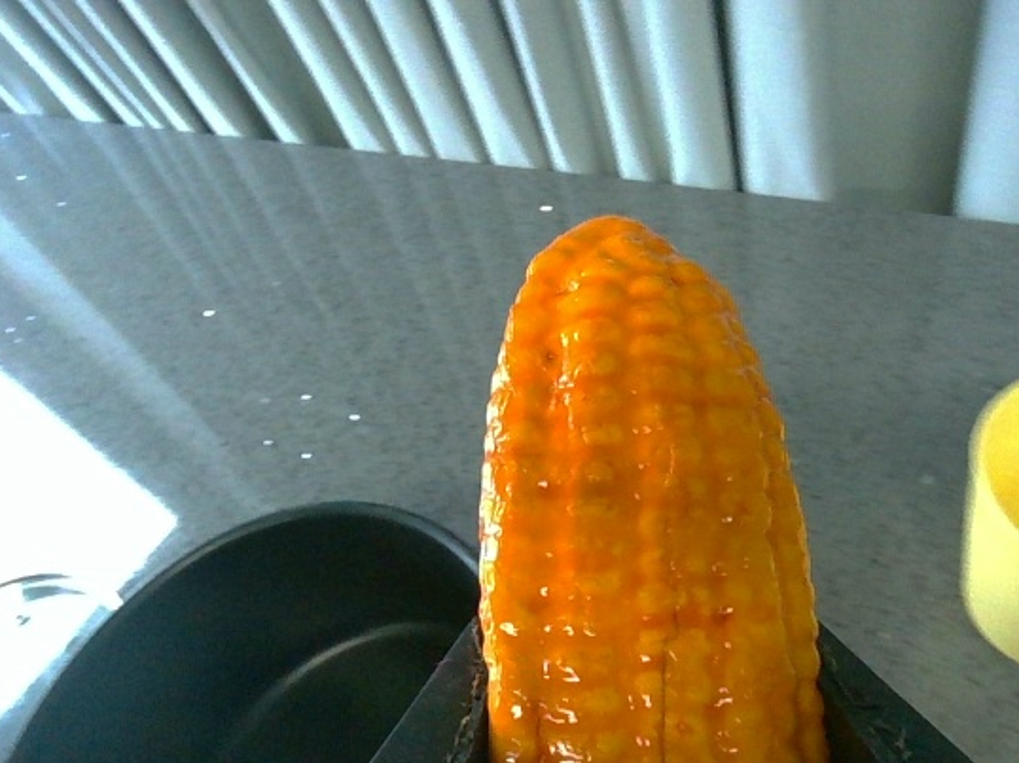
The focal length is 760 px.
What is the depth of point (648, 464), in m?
0.084
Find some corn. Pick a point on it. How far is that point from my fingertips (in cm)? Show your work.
Where the fingertips would meet: pixel (611, 632), depth ~ 10.0 cm
Corn: pixel (658, 758), depth ~ 7.2 cm
Ahead = object depth - fingertip depth = 7.2 - 10.0 = -2.8 cm
Right of the fingertips ~ 0.2 cm
Down from the fingertips ~ 0.6 cm
Total distance = sqrt(ahead**2 + right**2 + down**2) = sqrt((-2.8)**2 + 0.2**2 + 0.6**2) = 2.9 cm
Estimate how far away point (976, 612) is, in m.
0.260
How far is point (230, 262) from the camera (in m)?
0.586
